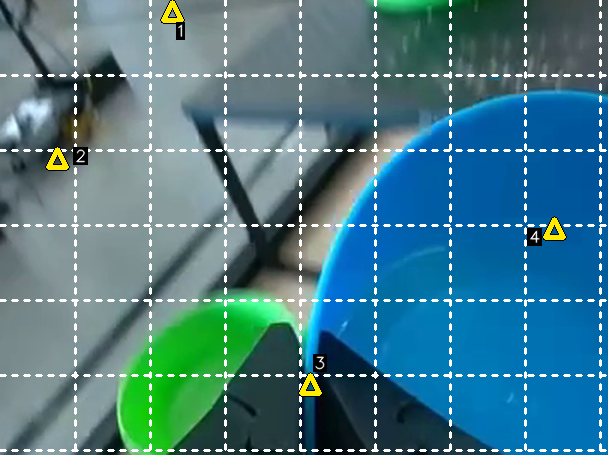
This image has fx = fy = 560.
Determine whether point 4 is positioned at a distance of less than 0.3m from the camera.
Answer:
Yep
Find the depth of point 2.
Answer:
2.88m
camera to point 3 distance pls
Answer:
0.08m
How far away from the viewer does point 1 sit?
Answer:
4.00m
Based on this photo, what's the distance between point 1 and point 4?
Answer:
4.28m
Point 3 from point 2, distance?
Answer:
3.12m
